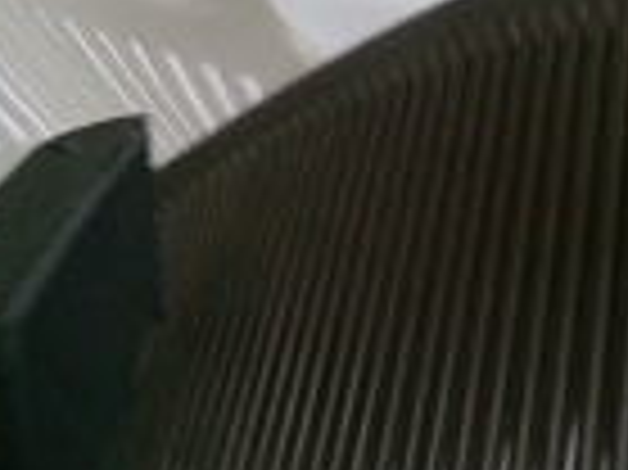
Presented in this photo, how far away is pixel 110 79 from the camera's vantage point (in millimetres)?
165

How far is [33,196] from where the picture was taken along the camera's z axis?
0.084 meters

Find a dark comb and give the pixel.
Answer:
[607, 273]

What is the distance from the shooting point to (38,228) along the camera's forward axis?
0.079 metres

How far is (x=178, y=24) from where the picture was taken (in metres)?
0.135

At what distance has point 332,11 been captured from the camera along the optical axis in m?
0.242

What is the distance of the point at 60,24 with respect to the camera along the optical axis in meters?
0.156
